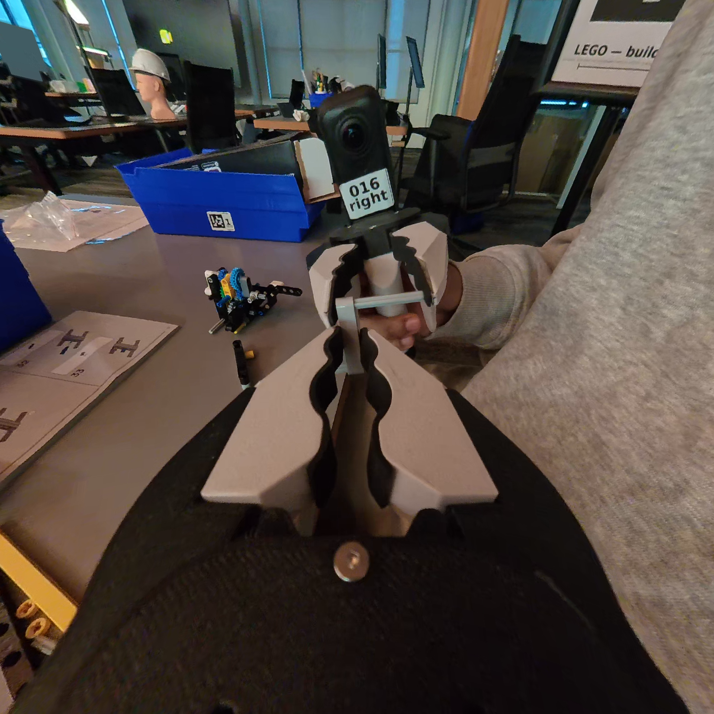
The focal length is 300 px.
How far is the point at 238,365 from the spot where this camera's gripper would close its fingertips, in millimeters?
152

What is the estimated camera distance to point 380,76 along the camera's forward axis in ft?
7.923

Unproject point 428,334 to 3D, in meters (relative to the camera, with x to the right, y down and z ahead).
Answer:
(0.065, -0.020, 0.271)

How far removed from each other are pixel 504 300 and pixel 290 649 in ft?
0.881

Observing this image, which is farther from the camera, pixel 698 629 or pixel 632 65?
pixel 632 65

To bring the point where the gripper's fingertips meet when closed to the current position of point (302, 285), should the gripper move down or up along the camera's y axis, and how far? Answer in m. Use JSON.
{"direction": "up", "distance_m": 0.083}

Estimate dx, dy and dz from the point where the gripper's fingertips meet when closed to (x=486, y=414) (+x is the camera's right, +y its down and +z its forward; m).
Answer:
(0.084, 0.052, 0.042)

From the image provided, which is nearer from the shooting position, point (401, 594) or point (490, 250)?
point (401, 594)

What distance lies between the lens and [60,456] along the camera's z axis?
0.209 metres

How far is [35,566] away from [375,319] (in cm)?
24.1

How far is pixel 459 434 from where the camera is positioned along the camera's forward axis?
3.09 inches

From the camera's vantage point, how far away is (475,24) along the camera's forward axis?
6.427ft

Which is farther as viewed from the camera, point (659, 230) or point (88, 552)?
point (88, 552)

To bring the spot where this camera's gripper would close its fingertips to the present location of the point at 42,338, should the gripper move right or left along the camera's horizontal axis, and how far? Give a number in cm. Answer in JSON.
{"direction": "left", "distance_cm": 31.4}

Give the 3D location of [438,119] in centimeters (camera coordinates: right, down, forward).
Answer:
(63.6, -184.9, 233.3)

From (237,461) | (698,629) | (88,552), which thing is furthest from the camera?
(88,552)

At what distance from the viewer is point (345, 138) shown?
8.26 inches

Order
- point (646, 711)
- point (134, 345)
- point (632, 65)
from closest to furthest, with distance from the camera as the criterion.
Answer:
1. point (646, 711)
2. point (134, 345)
3. point (632, 65)

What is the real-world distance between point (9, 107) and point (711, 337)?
286.7cm

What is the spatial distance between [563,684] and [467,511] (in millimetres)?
26

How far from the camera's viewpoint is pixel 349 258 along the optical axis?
0.629 feet

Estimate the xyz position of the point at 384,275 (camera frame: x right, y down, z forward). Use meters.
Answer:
(0.021, -0.062, 0.226)

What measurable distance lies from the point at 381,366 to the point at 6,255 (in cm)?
38.3

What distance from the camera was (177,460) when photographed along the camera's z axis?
0.071 meters

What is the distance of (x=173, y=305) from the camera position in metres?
0.357

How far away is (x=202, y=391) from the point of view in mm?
258

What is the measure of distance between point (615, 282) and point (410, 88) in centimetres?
317.6
